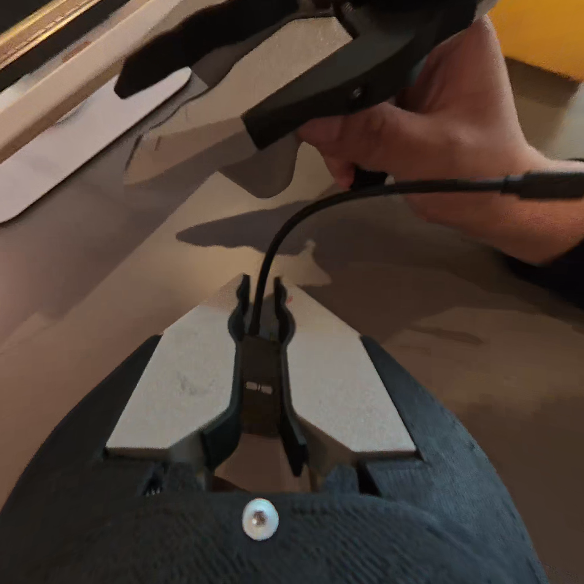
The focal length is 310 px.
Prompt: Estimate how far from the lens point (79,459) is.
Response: 56 mm

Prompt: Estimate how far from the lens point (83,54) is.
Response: 149 mm

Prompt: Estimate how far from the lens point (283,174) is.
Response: 149 mm

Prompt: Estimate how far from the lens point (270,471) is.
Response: 181 mm

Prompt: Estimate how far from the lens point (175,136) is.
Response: 112 mm

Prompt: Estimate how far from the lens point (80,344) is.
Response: 193 mm

